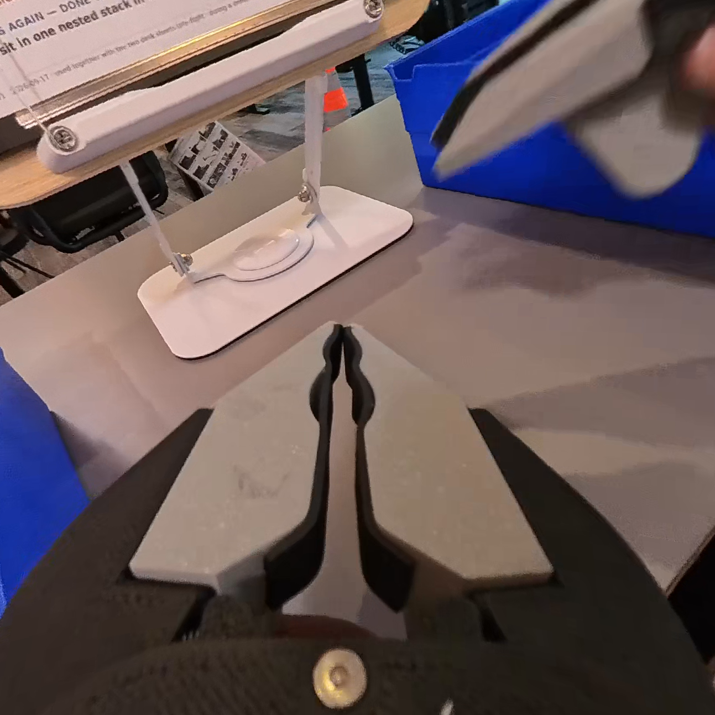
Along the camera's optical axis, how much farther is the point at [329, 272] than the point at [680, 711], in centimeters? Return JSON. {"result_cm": 30.1}
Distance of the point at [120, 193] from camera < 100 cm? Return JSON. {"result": false}
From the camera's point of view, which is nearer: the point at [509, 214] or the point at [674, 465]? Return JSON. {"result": "point at [674, 465]"}
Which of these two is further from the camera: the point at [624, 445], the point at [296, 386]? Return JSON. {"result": "point at [624, 445]"}
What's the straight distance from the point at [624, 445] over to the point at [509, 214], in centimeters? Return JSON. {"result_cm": 21.7}
